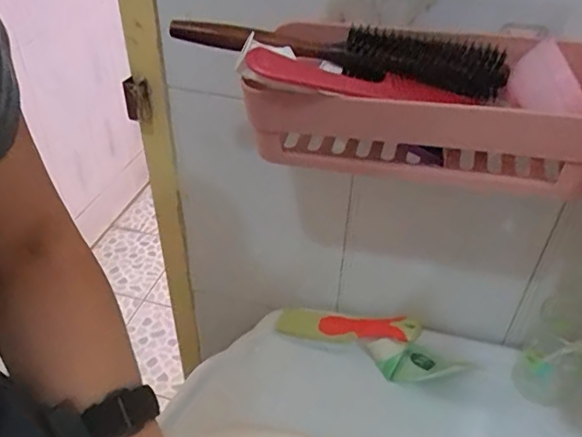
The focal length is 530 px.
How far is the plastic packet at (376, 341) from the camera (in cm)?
56.5
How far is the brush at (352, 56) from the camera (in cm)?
39.9
